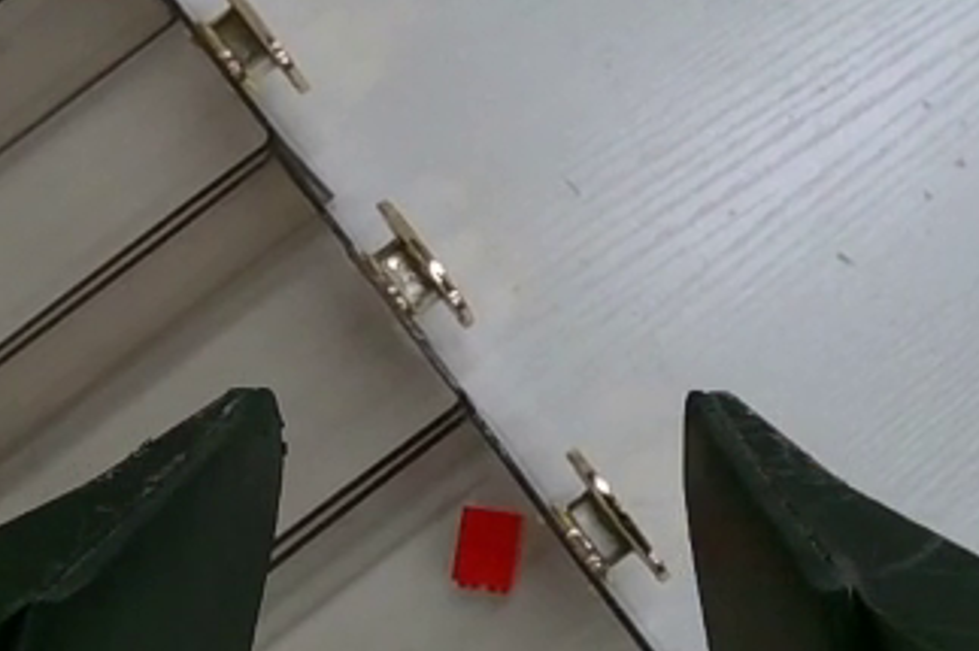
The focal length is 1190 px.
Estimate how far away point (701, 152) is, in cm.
34.6
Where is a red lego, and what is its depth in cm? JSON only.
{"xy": [492, 534], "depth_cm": 31.9}
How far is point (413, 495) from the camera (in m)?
0.334
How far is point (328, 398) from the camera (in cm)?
34.1
